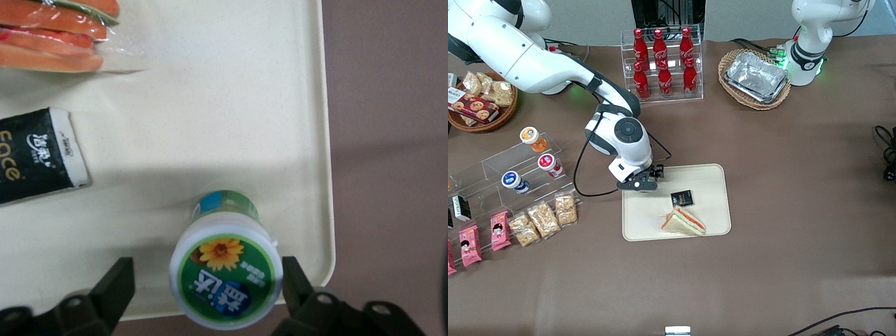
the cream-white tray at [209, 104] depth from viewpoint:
19.8 centimeters
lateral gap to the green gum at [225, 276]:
right: 0.9 centimeters
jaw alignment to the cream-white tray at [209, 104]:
left: 0.3 centimeters / up: 9.4 centimeters
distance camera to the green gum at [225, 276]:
12.5 centimeters
